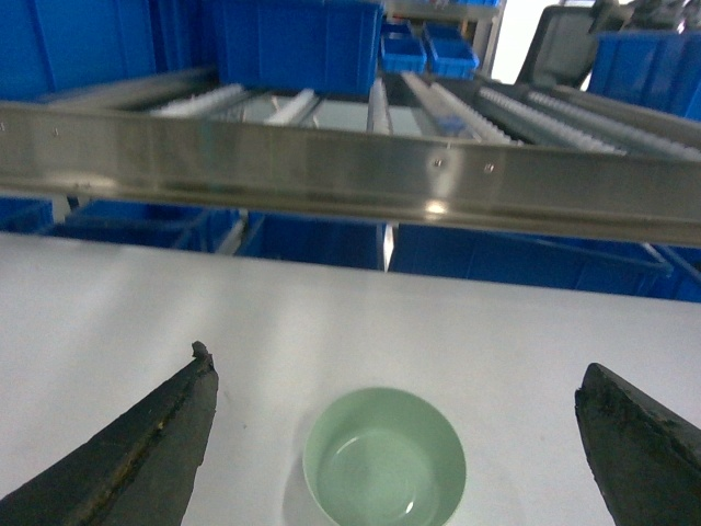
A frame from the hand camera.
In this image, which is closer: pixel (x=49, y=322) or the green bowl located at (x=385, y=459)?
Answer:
The closer one is the green bowl located at (x=385, y=459).
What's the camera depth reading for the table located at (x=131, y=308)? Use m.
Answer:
It's roughly 0.483 m from the lens.
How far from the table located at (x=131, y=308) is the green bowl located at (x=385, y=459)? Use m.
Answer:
That's roughly 0.321 m.
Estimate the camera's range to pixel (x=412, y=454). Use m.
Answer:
It's 0.366 m away.
